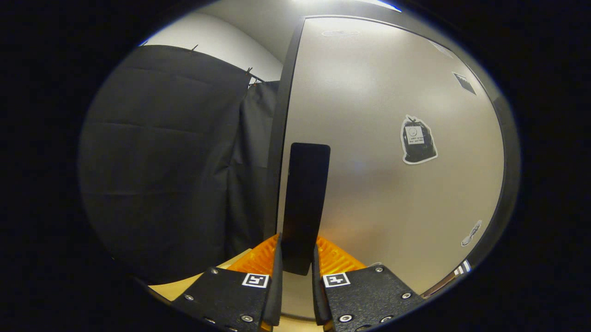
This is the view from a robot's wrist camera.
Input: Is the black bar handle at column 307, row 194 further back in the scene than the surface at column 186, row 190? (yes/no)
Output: No.
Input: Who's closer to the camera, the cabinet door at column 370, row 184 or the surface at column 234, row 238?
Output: The cabinet door at column 370, row 184, it seems.
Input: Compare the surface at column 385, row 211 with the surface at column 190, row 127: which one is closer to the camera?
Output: The surface at column 385, row 211 sits closer.
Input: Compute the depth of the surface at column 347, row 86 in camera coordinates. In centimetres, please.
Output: It's 14cm away.
